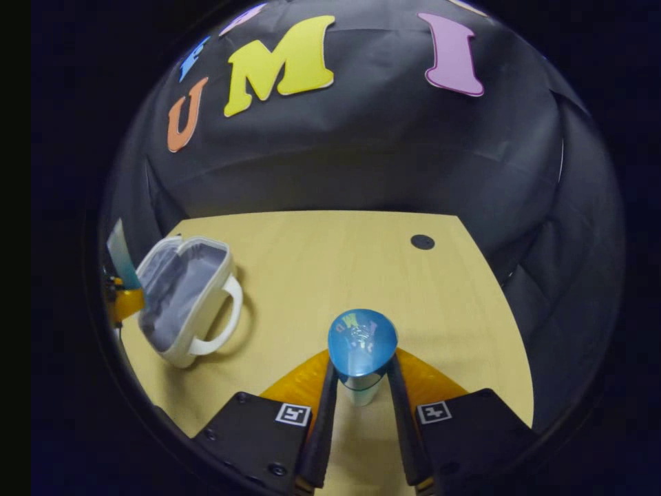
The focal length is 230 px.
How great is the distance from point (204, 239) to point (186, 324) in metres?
0.241

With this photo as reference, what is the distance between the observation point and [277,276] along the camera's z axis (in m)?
0.438

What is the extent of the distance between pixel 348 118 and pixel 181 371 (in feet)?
2.267

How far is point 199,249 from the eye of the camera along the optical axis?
47.4 centimetres

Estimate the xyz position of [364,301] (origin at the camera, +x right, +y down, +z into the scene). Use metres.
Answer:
(0.057, 0.100, 0.366)

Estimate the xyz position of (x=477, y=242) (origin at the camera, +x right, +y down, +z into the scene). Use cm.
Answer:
(50.8, -3.6, 67.1)

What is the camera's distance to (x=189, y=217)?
0.748 metres

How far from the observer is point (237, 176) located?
2.110ft

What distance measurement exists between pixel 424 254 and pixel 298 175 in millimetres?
414

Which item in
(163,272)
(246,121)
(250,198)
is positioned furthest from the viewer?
(250,198)

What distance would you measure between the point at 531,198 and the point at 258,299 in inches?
33.20

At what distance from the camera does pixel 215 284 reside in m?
0.336

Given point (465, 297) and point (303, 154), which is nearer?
point (465, 297)

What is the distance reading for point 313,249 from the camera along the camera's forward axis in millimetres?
500

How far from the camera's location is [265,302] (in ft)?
1.258

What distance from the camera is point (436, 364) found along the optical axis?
25.1 cm

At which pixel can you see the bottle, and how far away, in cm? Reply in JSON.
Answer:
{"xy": [361, 351], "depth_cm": 10.2}

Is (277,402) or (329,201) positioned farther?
(329,201)
